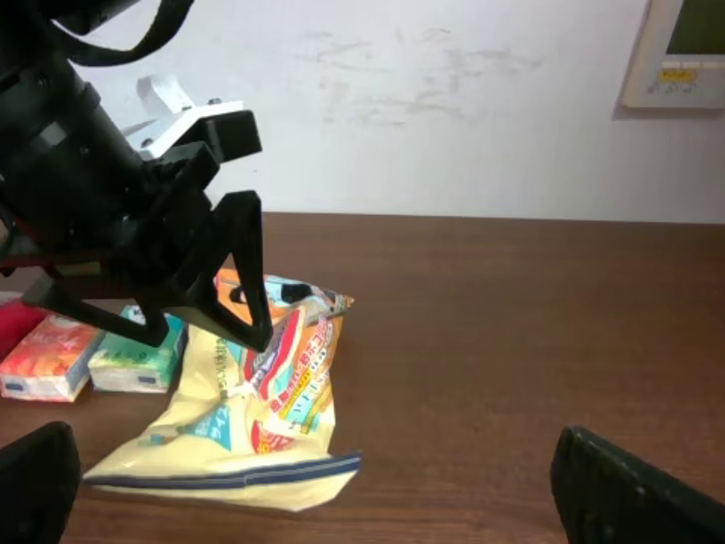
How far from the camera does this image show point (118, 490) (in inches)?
10.35

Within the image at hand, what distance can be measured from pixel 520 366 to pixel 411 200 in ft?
0.968

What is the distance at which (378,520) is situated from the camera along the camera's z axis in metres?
0.264

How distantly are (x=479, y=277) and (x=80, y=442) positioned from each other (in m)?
0.375

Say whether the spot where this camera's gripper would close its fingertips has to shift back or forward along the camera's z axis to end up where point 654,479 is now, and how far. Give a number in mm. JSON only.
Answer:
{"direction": "back", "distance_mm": 19}

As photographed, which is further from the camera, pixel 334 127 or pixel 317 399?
pixel 334 127

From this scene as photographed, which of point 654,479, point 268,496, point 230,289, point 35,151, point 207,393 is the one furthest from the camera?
point 230,289

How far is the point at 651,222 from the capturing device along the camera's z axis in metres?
0.654

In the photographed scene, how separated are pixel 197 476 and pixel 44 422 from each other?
126 mm

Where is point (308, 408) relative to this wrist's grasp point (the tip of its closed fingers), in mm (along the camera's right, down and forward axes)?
(-24, 50, 207)

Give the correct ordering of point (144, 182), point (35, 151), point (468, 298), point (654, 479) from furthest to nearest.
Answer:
point (468, 298) → point (144, 182) → point (35, 151) → point (654, 479)

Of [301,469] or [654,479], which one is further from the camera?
[301,469]

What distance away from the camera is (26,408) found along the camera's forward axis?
1.012 ft

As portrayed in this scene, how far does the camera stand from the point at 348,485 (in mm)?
281

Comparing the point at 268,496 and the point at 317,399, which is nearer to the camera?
the point at 268,496

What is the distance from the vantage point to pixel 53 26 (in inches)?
6.64

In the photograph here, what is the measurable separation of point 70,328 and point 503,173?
49.8 cm

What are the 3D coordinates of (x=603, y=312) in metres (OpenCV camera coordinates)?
(0.214, 0.036, 0.461)

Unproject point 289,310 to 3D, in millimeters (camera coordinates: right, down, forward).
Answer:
(-52, 27, 343)

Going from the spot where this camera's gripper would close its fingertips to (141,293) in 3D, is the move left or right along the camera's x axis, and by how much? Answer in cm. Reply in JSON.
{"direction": "left", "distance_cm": 7.5}

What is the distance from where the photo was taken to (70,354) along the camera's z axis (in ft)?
1.030

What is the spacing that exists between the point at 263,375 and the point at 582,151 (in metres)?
0.486

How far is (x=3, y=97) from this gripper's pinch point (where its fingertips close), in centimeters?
15.4

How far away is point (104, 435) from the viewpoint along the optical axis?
294mm

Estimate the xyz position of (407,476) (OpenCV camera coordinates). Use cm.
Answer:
(2.5, 12.0, 29.0)

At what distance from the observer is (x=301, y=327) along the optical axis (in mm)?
319

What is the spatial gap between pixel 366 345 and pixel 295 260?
0.154 meters
